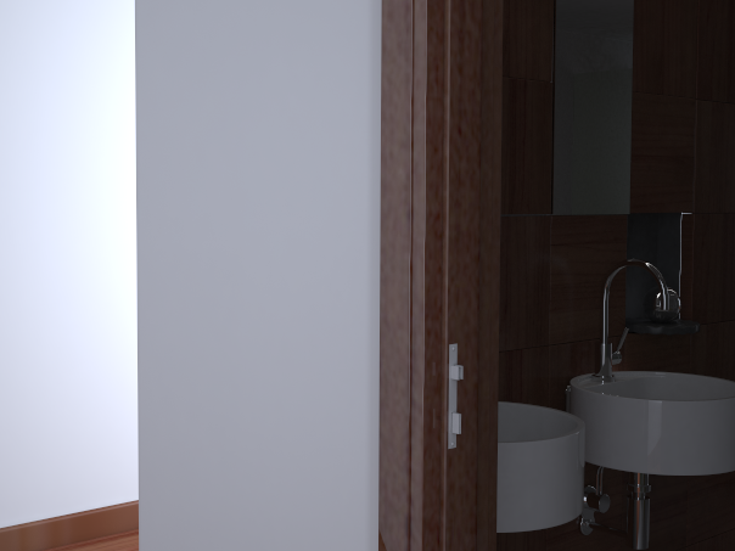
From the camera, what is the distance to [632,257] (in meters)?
3.06

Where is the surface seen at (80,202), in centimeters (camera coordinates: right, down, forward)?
(-107, -27, 402)

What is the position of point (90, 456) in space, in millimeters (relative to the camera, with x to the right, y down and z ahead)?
(-1057, 692, 4111)

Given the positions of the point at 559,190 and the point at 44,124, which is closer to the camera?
the point at 559,190

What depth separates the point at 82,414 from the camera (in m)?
4.08

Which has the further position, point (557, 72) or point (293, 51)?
point (557, 72)

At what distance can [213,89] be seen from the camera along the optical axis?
1797 millimetres

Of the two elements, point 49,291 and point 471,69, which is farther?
point 49,291

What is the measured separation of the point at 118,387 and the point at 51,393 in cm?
28

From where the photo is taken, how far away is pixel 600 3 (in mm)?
2697

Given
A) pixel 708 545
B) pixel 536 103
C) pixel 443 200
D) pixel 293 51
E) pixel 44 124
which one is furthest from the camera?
pixel 44 124

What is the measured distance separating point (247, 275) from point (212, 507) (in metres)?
0.42

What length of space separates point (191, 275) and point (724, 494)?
6.69ft

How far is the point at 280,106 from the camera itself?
5.45 feet

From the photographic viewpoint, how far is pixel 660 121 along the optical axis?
291 centimetres

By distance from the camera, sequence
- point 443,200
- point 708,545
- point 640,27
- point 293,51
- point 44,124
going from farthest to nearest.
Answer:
point 44,124 → point 708,545 → point 640,27 → point 293,51 → point 443,200

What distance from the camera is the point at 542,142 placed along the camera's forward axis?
8.47 feet

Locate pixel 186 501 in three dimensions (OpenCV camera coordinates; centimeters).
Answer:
(-32, 40, 192)

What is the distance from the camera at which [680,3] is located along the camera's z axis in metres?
2.94

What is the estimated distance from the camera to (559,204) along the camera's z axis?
2632mm

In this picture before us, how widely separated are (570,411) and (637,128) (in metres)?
0.78

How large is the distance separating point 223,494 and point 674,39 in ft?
6.06

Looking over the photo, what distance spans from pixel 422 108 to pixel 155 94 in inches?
29.1
